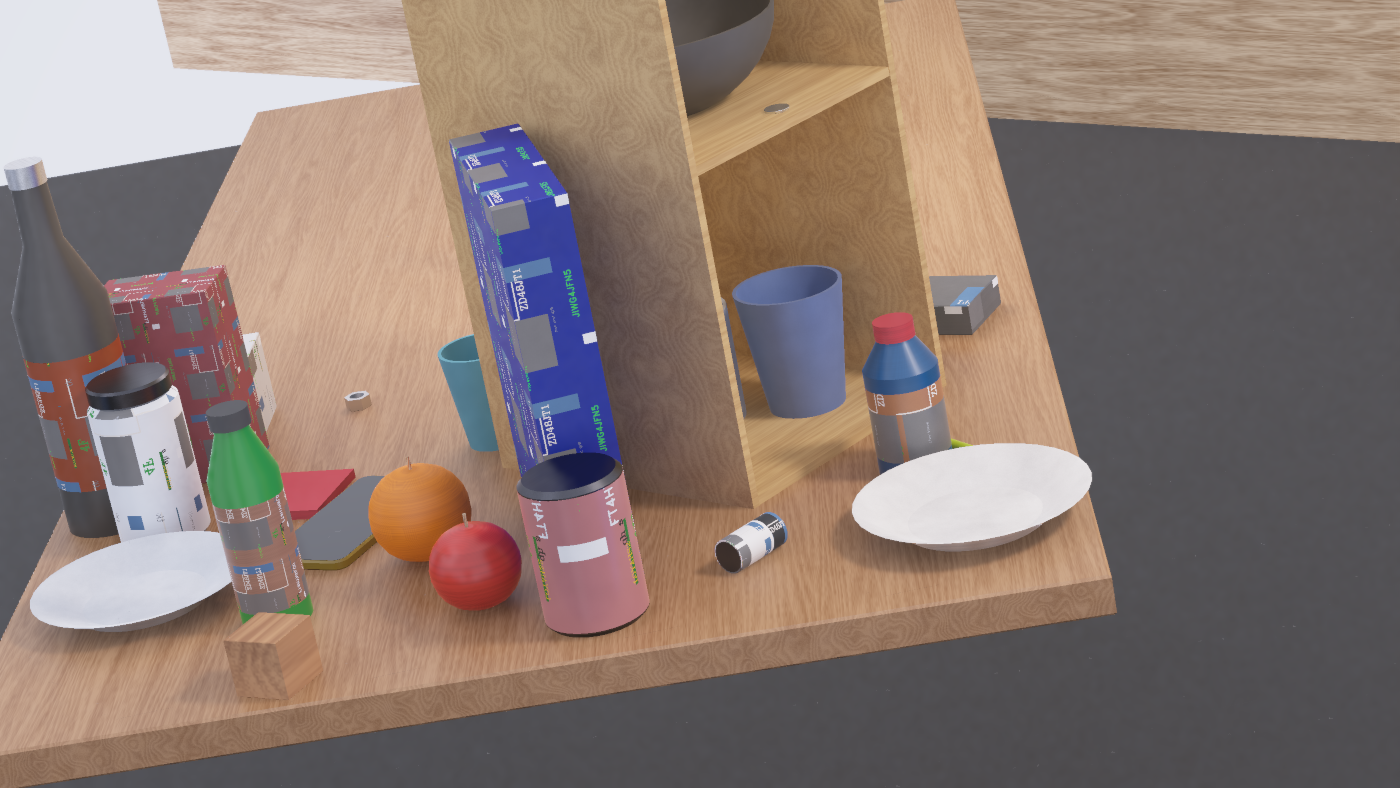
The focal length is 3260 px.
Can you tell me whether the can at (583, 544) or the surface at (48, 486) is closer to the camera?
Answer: the can at (583, 544)
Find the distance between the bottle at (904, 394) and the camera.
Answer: 7.8 feet
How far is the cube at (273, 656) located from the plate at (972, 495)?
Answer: 1.7 feet
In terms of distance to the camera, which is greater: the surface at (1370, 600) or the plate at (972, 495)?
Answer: the surface at (1370, 600)
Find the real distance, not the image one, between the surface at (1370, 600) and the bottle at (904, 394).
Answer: 6.1 feet
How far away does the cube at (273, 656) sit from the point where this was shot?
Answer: 7.3 feet
